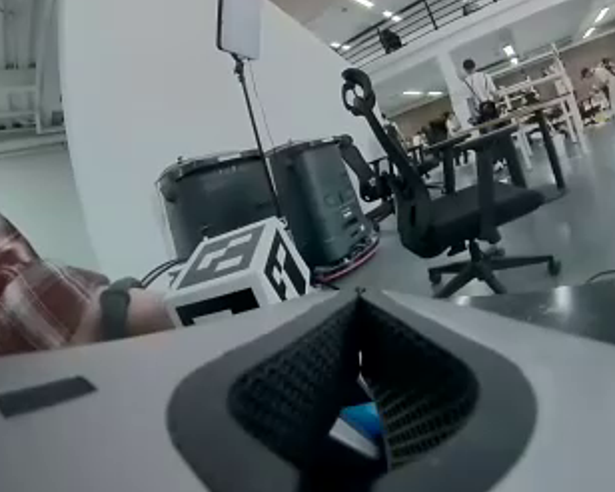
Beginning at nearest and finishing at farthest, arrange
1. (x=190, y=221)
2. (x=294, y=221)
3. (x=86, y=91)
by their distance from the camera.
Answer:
1. (x=86, y=91)
2. (x=190, y=221)
3. (x=294, y=221)

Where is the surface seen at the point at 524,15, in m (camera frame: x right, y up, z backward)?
(3.734, 3.780, -3.311)

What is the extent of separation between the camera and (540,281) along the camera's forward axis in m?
1.19

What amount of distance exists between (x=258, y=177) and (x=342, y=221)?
808mm

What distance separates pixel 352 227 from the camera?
7.797 feet

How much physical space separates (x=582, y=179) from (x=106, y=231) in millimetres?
3405

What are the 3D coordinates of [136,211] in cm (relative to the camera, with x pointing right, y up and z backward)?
(-69.8, 10.9, -119.5)

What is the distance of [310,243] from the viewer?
2284mm

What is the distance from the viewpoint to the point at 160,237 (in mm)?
1272

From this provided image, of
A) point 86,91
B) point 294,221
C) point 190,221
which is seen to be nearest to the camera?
point 86,91

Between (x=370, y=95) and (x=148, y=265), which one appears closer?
(x=370, y=95)

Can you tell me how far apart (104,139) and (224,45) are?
641mm

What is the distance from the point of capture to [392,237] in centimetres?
280.9

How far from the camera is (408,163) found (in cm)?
104.5

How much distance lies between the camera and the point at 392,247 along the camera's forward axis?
2.54 metres

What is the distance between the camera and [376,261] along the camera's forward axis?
2361 mm

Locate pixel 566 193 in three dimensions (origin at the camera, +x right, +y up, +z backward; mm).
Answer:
(2085, 295, -1914)

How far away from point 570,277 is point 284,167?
1.89 metres

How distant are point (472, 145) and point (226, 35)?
1.11 meters

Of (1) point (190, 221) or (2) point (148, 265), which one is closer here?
(2) point (148, 265)

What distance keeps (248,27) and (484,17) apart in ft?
17.27

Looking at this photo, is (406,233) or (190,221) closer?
(406,233)

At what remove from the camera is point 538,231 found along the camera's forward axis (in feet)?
5.39
